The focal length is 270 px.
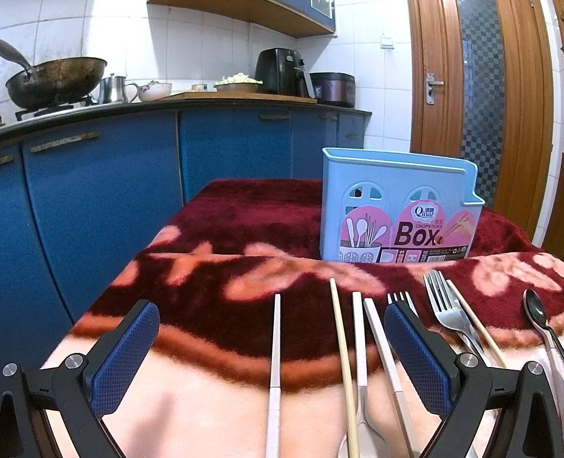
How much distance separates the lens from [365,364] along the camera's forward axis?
0.146 meters

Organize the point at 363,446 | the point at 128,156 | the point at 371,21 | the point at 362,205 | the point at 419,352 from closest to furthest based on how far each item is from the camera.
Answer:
the point at 419,352, the point at 363,446, the point at 362,205, the point at 128,156, the point at 371,21

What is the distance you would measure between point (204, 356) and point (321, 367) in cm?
7.5

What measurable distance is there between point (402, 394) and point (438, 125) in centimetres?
153.4

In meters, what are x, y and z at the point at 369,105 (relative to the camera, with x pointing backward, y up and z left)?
(-1.455, 0.740, -0.533)

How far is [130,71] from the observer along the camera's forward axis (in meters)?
0.832

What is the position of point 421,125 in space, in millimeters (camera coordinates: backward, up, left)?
(-1308, 580, -790)

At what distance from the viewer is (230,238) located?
13.13 inches

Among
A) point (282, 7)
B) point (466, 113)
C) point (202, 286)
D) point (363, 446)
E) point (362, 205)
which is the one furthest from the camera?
point (466, 113)

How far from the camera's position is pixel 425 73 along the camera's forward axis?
1.177 m

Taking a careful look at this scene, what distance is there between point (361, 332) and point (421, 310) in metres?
0.064

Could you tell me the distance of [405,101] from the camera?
4.332 feet

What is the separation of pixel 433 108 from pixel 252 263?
147.6cm

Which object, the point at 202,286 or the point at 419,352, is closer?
the point at 419,352

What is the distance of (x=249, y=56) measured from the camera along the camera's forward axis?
129.2 cm

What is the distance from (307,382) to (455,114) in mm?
1561

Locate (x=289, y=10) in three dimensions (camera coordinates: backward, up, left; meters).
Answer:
(-1.033, 1.090, -0.046)

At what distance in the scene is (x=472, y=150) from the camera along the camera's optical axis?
1179 mm

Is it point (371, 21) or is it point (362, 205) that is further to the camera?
point (371, 21)

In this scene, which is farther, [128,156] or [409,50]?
[409,50]

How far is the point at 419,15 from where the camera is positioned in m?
1.039

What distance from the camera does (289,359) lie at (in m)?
0.158

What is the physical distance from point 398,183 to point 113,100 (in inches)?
37.96
